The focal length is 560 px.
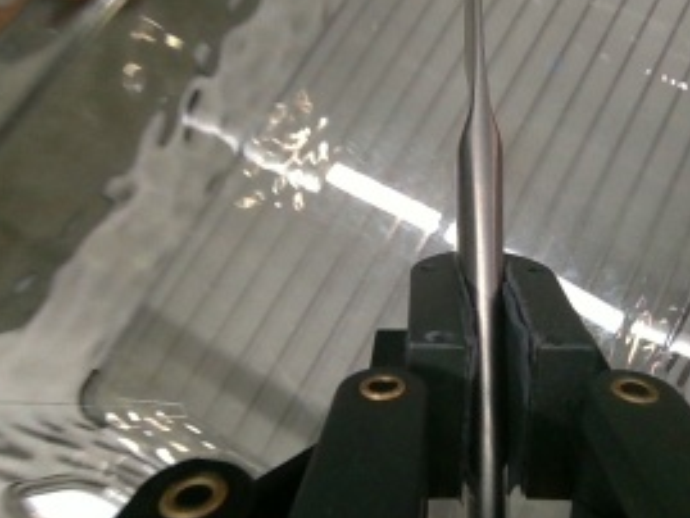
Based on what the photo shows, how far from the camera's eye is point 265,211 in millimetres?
188

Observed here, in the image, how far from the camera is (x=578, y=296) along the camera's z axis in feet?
0.530

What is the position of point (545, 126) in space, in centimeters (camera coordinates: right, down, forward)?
(6.7, -4.4, 17.9)

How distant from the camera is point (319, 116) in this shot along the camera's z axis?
0.193 m

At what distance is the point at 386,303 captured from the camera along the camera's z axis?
173mm

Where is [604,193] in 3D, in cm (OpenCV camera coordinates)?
(8.2, -2.1, 16.9)

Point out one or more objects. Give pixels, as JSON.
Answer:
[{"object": "thin metal utensil", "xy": [480, 167]}]

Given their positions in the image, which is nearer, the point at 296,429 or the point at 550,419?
the point at 550,419

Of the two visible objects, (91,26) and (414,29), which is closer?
(91,26)

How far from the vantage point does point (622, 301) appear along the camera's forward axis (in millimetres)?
158

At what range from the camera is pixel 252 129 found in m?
0.194

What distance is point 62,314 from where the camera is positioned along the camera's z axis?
182mm

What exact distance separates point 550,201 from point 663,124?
4.7 centimetres

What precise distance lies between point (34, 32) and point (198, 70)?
0.040 meters

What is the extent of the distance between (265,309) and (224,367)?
0.021 m

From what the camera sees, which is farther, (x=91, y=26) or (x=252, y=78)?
(x=252, y=78)

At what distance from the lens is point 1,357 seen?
178 millimetres
